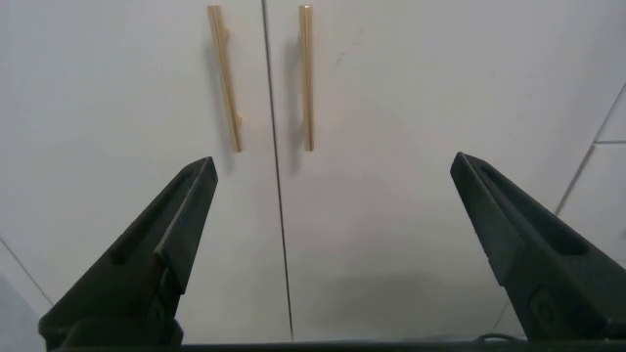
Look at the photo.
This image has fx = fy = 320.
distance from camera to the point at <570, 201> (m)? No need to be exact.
0.45 metres
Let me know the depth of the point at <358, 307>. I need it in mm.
575 millimetres
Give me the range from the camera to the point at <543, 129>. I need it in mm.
376 millimetres
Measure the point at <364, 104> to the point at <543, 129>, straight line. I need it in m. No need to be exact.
0.22 metres
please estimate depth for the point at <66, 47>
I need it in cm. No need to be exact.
29 centimetres
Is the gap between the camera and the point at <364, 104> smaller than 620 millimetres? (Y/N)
Y
